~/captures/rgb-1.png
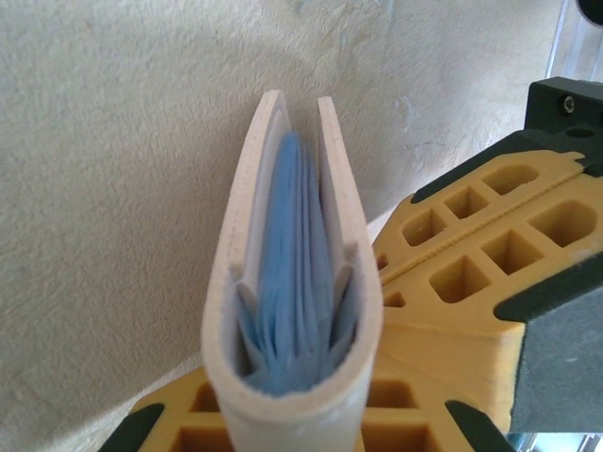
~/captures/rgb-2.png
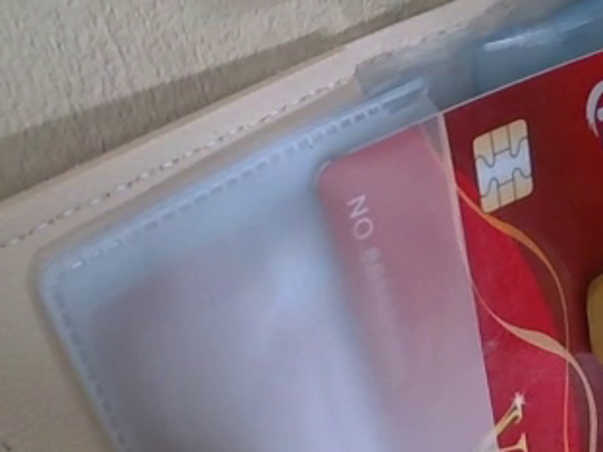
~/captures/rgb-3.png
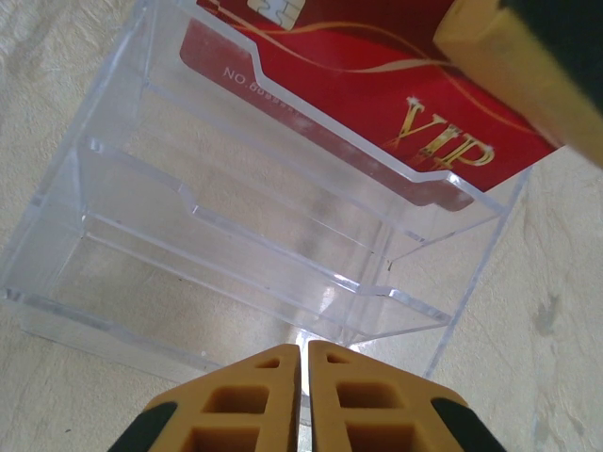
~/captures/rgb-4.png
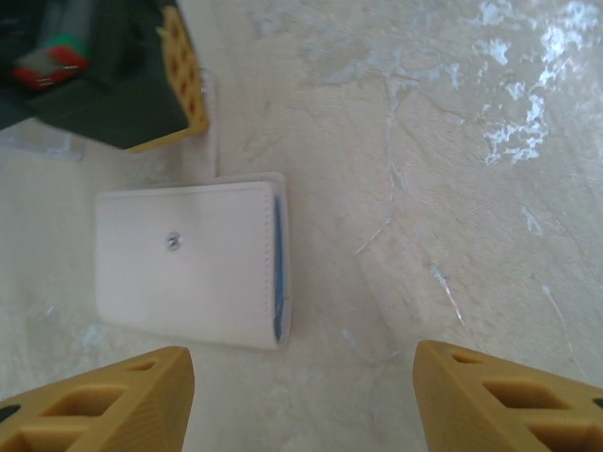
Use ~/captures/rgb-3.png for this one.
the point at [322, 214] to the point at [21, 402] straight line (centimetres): 11.3
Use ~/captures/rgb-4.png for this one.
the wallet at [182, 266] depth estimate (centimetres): 17.5
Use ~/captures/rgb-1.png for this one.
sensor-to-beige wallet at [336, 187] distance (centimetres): 7.2
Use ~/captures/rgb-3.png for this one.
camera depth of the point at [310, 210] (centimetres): 14.1
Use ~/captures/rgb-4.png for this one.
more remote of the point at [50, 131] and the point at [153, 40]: point at [50, 131]
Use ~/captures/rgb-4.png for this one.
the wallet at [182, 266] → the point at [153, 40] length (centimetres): 9.7
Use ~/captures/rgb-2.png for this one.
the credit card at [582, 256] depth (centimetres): 11.1
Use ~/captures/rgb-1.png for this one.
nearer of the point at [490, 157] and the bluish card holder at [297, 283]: bluish card holder at [297, 283]
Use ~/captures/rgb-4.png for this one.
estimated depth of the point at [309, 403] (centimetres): 17.0
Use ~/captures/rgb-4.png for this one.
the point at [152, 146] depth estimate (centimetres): 16.7
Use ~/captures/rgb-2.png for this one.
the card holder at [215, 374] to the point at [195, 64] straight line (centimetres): 3.6
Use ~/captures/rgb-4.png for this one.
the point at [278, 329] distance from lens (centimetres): 16.0
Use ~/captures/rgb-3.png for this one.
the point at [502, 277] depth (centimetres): 17.6
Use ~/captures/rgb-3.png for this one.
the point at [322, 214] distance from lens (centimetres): 14.3
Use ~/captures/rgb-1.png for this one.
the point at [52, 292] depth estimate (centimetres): 6.9
